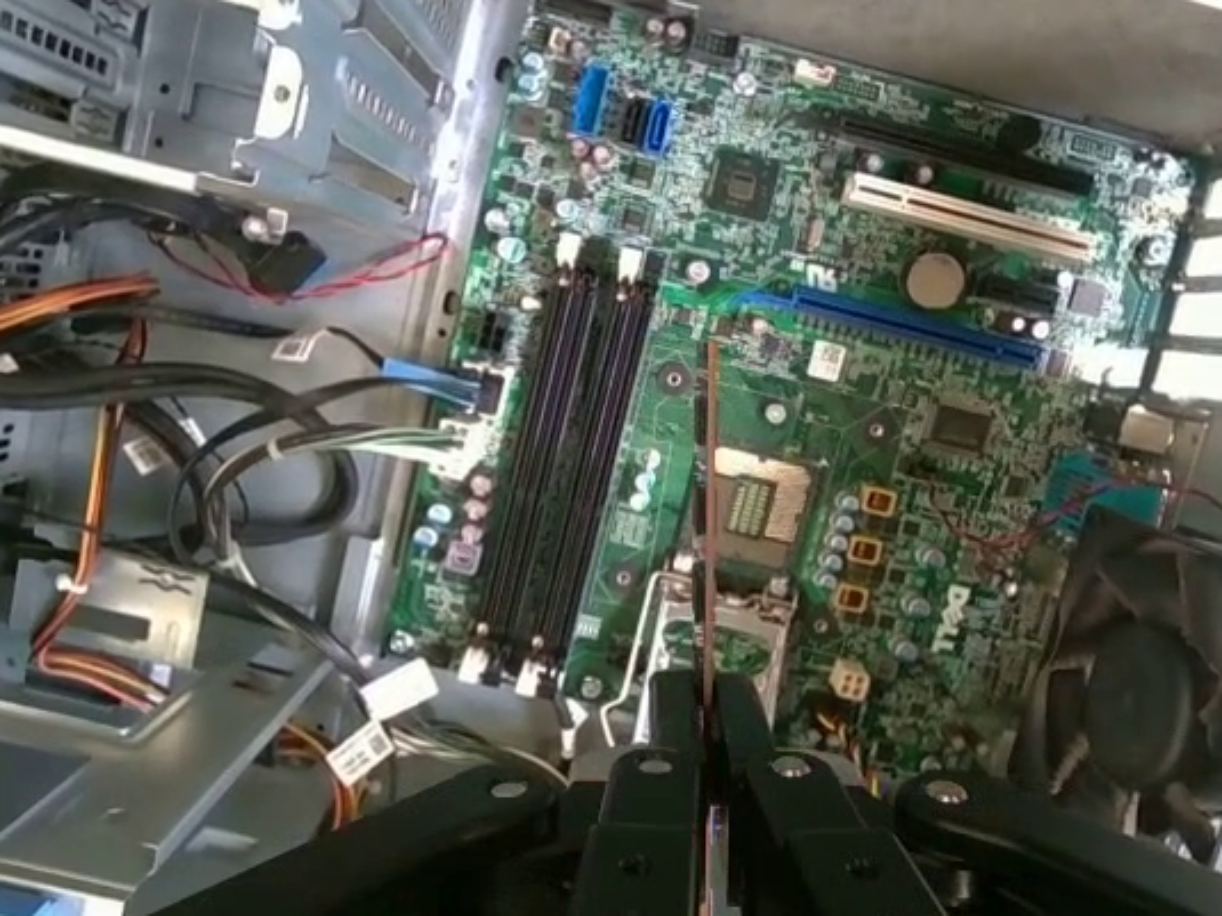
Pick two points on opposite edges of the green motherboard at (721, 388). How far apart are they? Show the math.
True span ≈ 23.0 cm
Endpoints: (463, 317), (1075, 486)
Span in the image = √((1075 - 463)² + (486 - 317)²) = 635 px
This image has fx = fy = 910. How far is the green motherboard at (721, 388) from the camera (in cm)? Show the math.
Distance from the camera = focal length × true span / span in the image = 910 × 23.0 / 635 = 33.0 cm
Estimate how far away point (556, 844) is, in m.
0.10
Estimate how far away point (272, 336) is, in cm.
32.4
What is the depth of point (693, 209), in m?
0.32
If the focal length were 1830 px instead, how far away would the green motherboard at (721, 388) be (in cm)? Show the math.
Distance from the camera = focal length × true span / span in the image = 1830 × 23.0 / 635 = 66.3 cm
